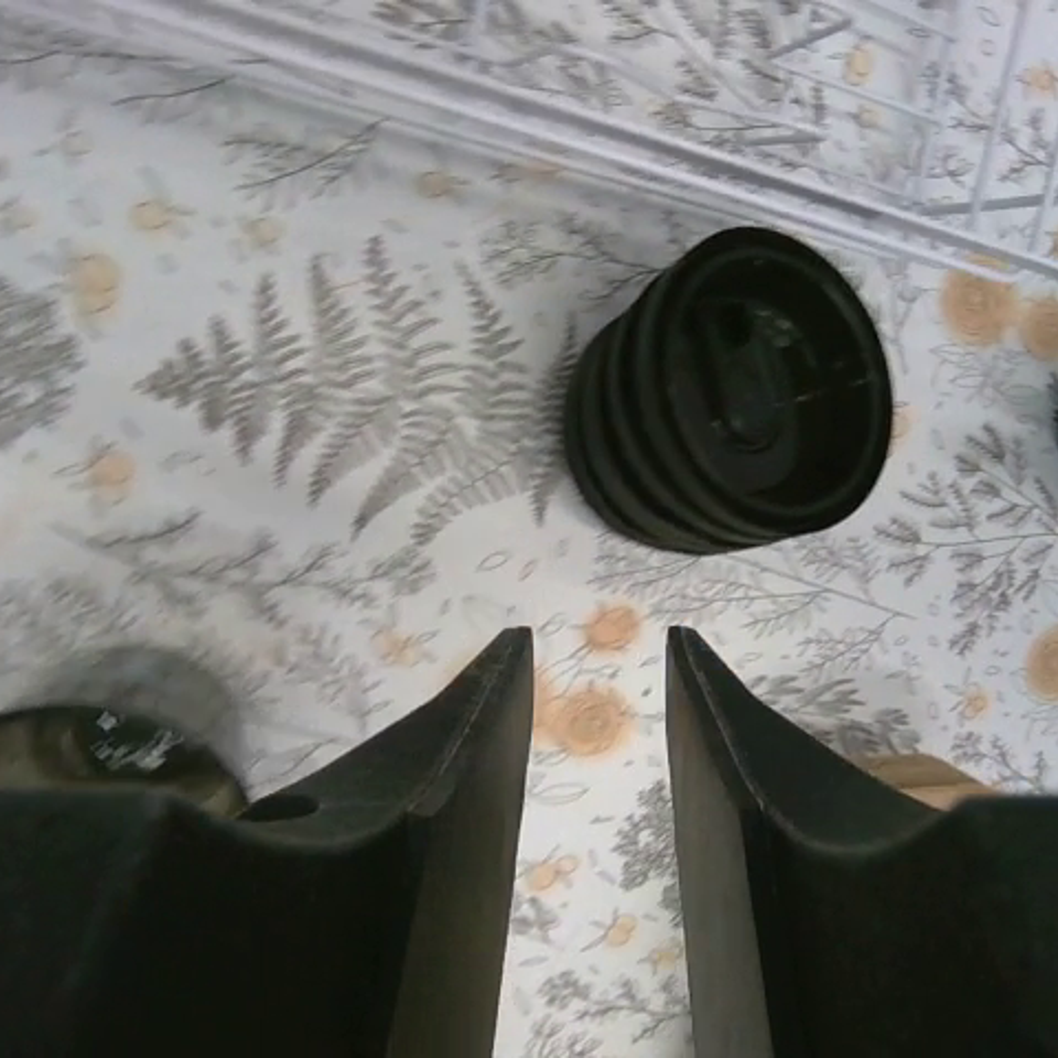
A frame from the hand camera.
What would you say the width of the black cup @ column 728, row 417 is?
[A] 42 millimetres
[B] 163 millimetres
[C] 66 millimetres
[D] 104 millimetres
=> [D]
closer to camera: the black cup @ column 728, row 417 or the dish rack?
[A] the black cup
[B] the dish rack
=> [A]
